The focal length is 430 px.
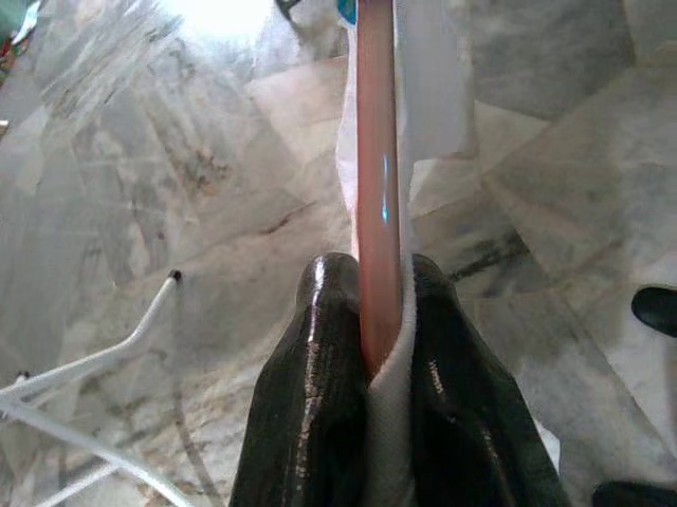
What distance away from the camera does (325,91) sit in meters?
1.11

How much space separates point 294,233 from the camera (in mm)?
983

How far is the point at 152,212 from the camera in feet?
3.93

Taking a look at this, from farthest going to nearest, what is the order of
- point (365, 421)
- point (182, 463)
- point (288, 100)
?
point (288, 100) > point (182, 463) > point (365, 421)

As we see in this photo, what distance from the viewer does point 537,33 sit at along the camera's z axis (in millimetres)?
942

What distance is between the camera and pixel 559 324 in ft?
2.34

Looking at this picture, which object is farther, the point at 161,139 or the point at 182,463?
the point at 161,139

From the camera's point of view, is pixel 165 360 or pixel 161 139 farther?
pixel 161 139

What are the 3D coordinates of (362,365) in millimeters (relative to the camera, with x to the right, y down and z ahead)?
(3, 16, 62)

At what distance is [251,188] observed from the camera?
108.4cm

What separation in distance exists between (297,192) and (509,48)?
1.882 feet

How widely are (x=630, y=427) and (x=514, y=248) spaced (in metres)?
0.33

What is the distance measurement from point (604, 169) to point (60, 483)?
4.469 ft

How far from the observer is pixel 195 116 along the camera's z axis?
127.7 centimetres

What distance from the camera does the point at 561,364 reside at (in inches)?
27.35

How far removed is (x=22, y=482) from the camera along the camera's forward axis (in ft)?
3.44

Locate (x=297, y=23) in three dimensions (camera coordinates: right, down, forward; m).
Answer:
(-0.130, -0.666, 1.256)

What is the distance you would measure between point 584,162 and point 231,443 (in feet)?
2.95

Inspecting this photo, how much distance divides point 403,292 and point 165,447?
1.04 metres

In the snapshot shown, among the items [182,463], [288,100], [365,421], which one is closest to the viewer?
[365,421]

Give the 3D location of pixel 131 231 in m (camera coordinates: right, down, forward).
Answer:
(-0.592, -0.054, 1.207)

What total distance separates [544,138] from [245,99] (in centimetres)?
78.7

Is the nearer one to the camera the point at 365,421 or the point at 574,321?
the point at 365,421
